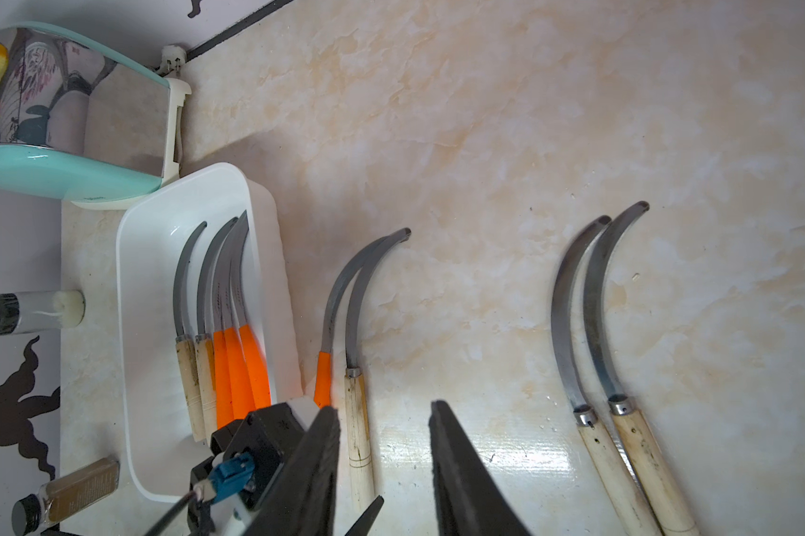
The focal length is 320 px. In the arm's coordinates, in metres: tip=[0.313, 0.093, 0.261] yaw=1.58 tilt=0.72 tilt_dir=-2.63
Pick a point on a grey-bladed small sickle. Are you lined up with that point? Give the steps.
Grey-bladed small sickle: pixel (561, 306)
Going straight down, the gripper lands at: (482, 332)
Gap right in the picture ≈ 0.073 m
Gap up in the picture ≈ 0.027 m
Picture right, in the arm's axes = (cos(yaw), sin(yaw)) = (cos(1.58), sin(1.58)) = (-0.009, 1.000)
Picture up, in the arm's axes = (-sin(yaw), cos(yaw)) = (-1.000, -0.009)
Move = gap right × picture right + gap up × picture up = 0.073 × (-0.009, 1.000) + 0.027 × (-1.000, -0.009) = (-0.028, 0.073) m
Goal = tip + move = (0.313, 0.093) + (-0.028, 0.073) = (0.285, 0.166) m
Length of the move = √((-0.028)² + 0.073²) = 0.078 m
Lined up (within 0.02 m)? 0.078 ≥ 0.02, so no
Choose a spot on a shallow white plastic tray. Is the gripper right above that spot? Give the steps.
Shallow white plastic tray: pixel (211, 196)
Going straight down, the gripper lands at: (482, 332)
Gap right in the picture ≈ -0.350 m
Gap up in the picture ≈ 0.157 m
Picture right, in the arm's axes = (cos(yaw), sin(yaw)) = (cos(1.58), sin(1.58)) = (-0.009, 1.000)
Picture up, in the arm's axes = (-sin(yaw), cos(yaw)) = (-1.000, -0.009)
Move = gap right × picture right + gap up × picture up = -0.350 × (-0.009, 1.000) + 0.157 × (-1.000, -0.009) = (-0.154, -0.351) m
Goal = tip + move = (0.313, 0.093) + (-0.154, -0.351) = (0.159, -0.258) m
Length of the move = √((-0.154)² + (-0.351)²) = 0.383 m
Lined up (within 0.02 m)? 0.383 ≥ 0.02, so no
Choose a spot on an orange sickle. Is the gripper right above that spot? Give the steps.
Orange sickle: pixel (220, 353)
Going straight down, the gripper lands at: (482, 332)
Gap right in the picture ≈ -0.345 m
Gap up in the picture ≈ -0.043 m
Picture right, in the arm's axes = (cos(yaw), sin(yaw)) = (cos(1.58), sin(1.58)) = (-0.009, 1.000)
Picture up, in the arm's axes = (-sin(yaw), cos(yaw)) = (-1.000, -0.009)
Move = gap right × picture right + gap up × picture up = -0.345 × (-0.009, 1.000) + (-0.043) × (-1.000, -0.009) = (0.046, -0.345) m
Goal = tip + move = (0.313, 0.093) + (0.046, -0.345) = (0.359, -0.252) m
Length of the move = √(0.046² + (-0.345)²) = 0.348 m
Lined up (within 0.02 m)? 0.348 ≥ 0.02, so no
